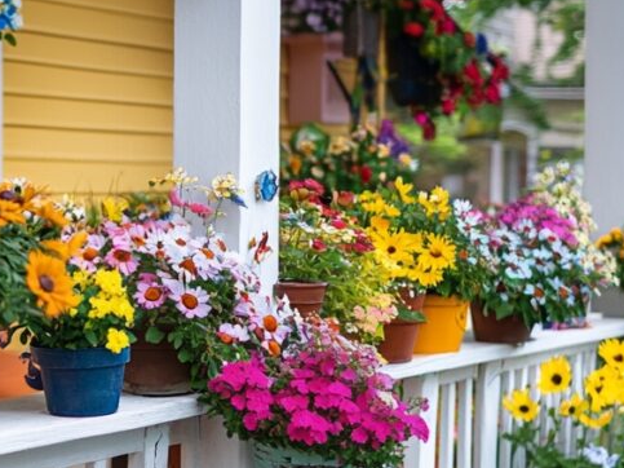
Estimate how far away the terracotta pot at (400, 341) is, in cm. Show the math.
Edge pixels: (403, 319), (393, 364)
Physical size ≈ 10.1 cm
Size in pixels = sqrt((403 - 393)^2 + (364 - 319)^2) = 46 px
Focal length ≈ 1420 px
Depth = focal length * physical size / size in pixels = 1420 * 10.1 / 46 = 311.8 cm
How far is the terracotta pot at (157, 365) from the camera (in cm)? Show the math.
Edge pixels: (124, 373), (189, 373)
Physical size ≈ 11.7 cm
Size in pixels = 189 - 124 = 65 px
Depth = focal length * physical size / size in pixels = 1420 * 11.7 / 65 = 255.6 cm
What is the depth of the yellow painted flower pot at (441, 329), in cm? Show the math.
Edge pixels: (433, 294), (433, 355)
Physical size ≈ 14.2 cm
Size in pixels = 355 - 294 = 61 px
Depth = focal length * physical size / size in pixels = 1420 * 14.2 / 61 = 330.6 cm
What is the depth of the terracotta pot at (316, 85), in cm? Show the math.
Edge pixels: (316, 33), (316, 124)
Physical size ≈ 35.7 cm
Size in pixels = 124 - 33 = 91 px
Depth = focal length * physical size / size in pixels = 1420 * 35.7 / 91 = 557.1 cm
